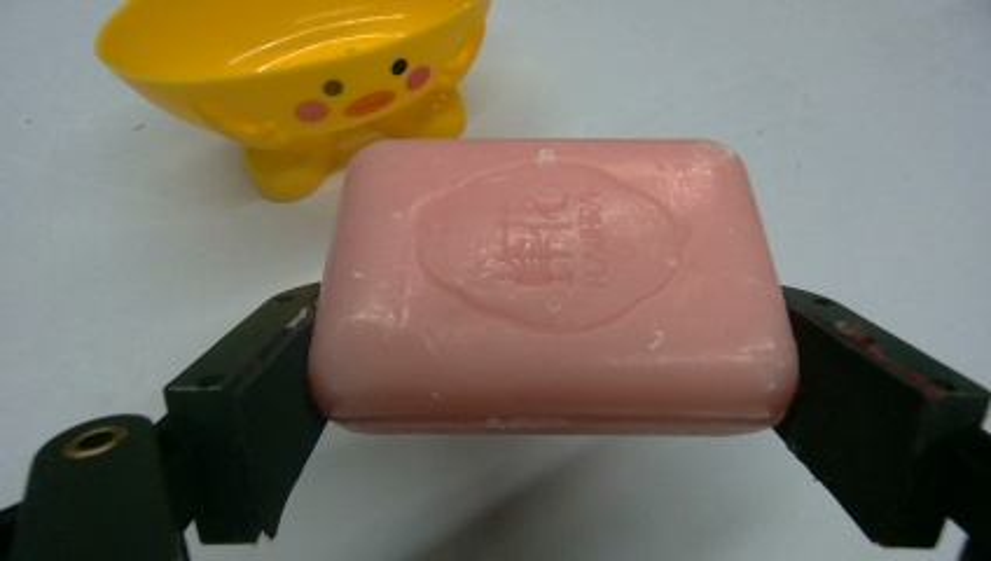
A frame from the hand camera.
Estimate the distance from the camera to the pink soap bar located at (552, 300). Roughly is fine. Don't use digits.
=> eight centimetres
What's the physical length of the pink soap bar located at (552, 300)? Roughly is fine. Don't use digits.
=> seven centimetres
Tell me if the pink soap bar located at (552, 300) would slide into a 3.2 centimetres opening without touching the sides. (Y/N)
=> N
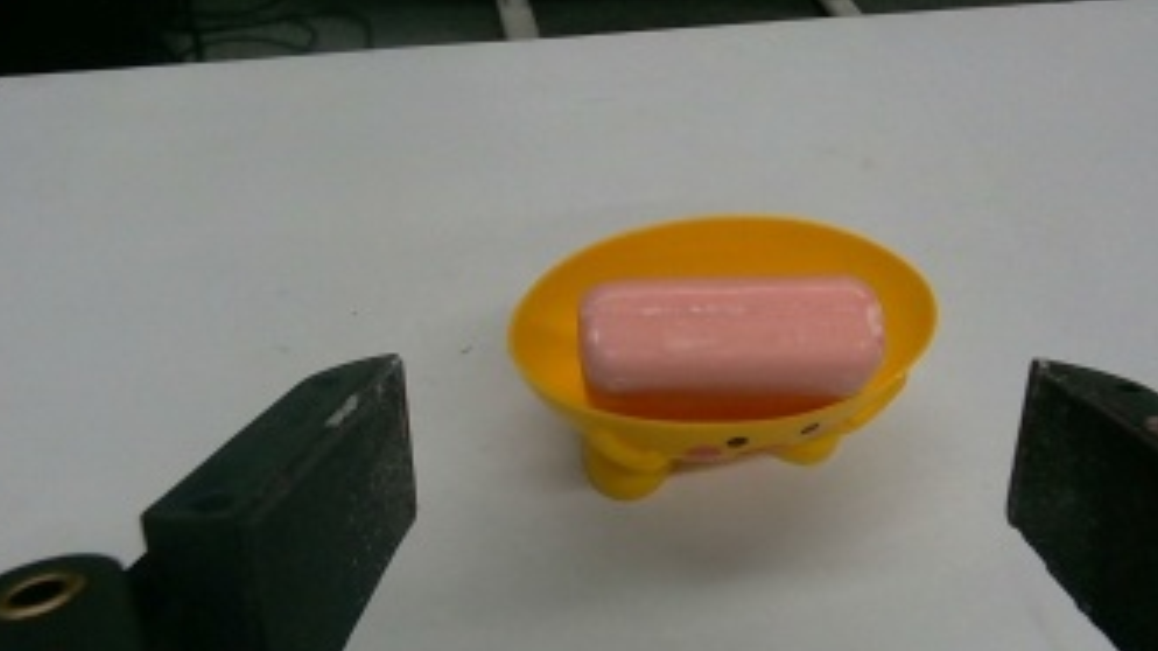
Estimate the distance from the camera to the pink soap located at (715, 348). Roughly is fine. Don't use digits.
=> nineteen centimetres
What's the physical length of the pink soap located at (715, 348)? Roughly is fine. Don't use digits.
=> seven centimetres
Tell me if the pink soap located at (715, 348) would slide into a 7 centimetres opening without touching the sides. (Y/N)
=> Y
